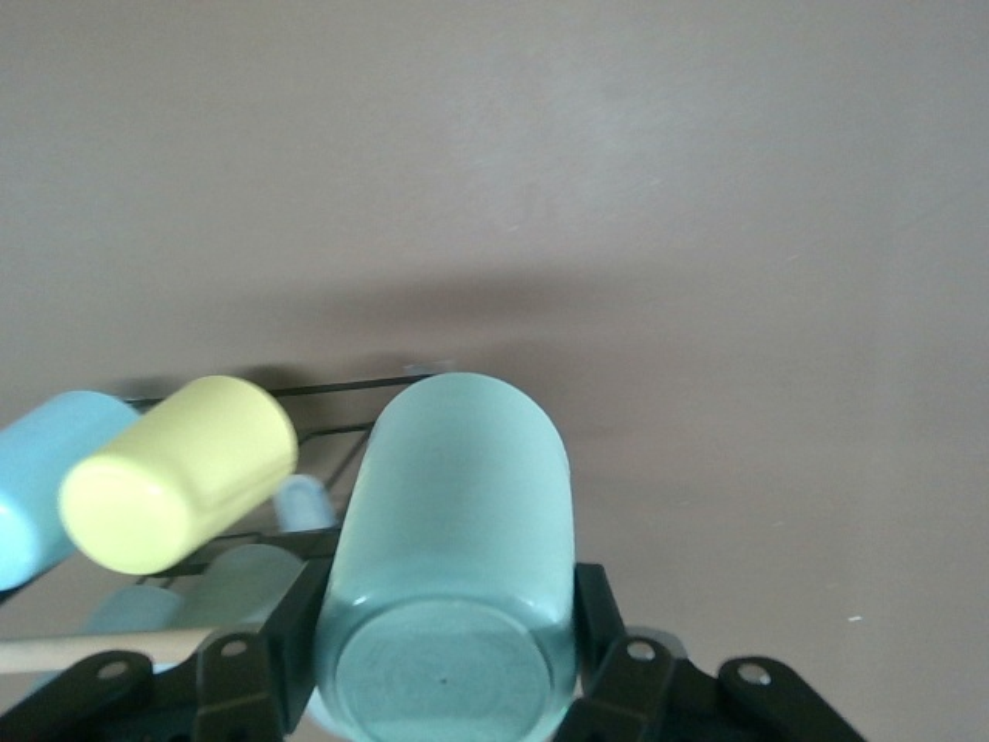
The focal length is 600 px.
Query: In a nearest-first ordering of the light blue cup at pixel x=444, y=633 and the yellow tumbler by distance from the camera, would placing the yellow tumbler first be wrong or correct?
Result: wrong
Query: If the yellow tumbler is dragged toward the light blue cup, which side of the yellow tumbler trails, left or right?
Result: left
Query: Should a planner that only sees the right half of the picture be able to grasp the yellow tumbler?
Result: no
